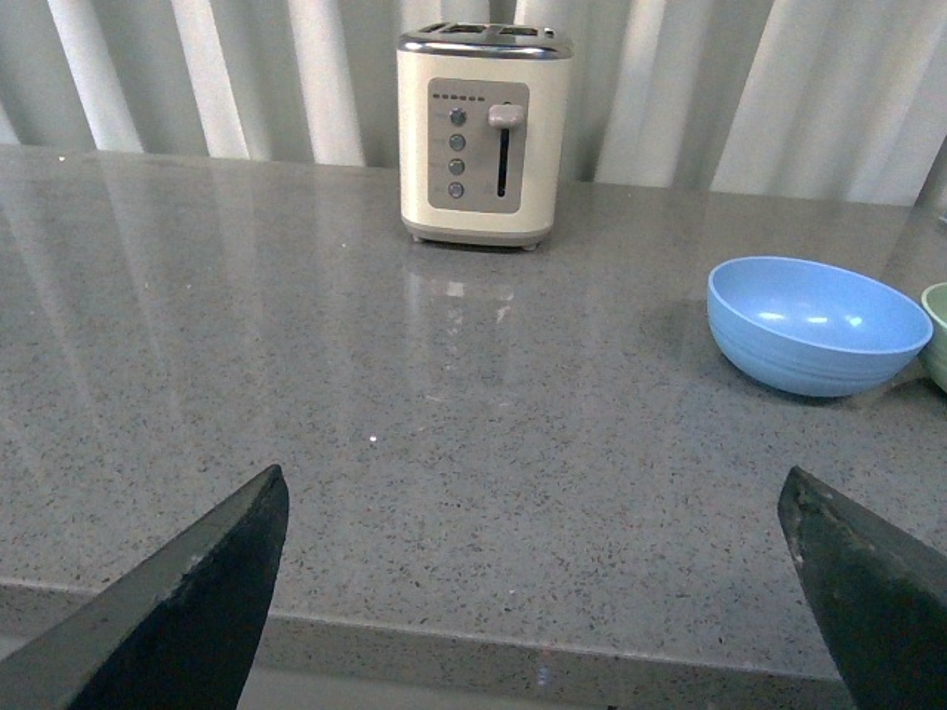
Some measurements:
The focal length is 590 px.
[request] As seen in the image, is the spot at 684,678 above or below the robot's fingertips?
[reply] The spot at 684,678 appears below the robot's fingertips in the image.
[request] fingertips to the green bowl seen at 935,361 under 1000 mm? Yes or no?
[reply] Yes
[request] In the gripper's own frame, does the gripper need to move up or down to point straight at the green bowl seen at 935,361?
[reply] Shift down.
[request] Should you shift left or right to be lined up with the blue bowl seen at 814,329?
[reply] The answer is right.
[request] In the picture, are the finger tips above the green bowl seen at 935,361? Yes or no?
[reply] No.
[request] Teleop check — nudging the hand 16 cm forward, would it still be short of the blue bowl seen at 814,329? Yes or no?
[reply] Yes
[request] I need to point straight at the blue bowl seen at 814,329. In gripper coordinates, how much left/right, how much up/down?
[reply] You'd move 241 mm to the right and 122 mm down.
